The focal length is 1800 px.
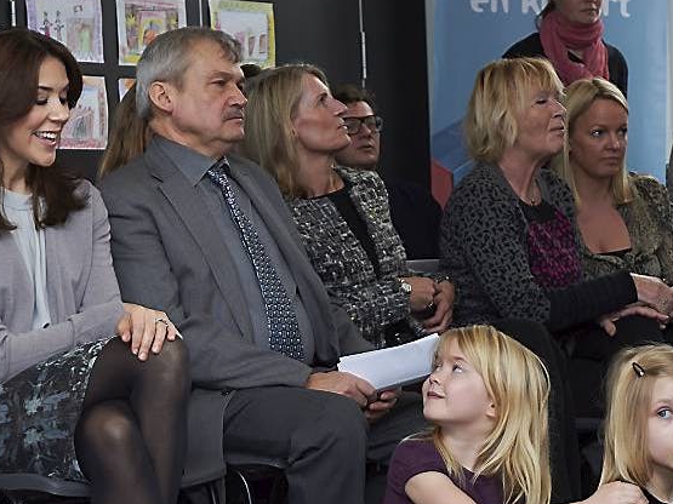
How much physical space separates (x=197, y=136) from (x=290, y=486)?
85 cm

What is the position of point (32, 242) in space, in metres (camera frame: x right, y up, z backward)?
(-0.59, 0.02, -3.51)

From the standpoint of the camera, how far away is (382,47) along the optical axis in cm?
695

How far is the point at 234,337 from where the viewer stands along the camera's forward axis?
361 centimetres

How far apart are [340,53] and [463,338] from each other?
12.9 feet

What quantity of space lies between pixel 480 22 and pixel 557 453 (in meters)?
3.11

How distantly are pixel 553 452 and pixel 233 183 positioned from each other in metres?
0.90

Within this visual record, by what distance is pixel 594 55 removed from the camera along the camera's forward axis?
5.95m

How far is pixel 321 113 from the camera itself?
424cm

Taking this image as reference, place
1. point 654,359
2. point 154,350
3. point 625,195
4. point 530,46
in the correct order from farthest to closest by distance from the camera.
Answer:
point 530,46
point 625,195
point 154,350
point 654,359

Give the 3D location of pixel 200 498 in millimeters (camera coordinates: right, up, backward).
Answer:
(-265, -481, -3495)

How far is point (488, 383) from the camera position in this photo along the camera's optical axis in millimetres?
2927

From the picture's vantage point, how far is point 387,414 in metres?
3.83

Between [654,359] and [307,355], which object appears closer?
[654,359]

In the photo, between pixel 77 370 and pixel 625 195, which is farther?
pixel 625 195

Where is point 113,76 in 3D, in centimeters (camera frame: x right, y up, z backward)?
(-77, 60, -622)

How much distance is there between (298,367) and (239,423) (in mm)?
193

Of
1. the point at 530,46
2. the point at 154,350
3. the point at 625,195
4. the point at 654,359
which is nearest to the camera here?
the point at 654,359

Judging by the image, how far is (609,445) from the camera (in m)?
2.75

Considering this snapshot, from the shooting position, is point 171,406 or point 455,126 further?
point 455,126

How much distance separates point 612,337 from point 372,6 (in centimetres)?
285

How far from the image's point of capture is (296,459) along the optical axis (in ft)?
11.2

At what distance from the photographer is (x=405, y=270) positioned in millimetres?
4394
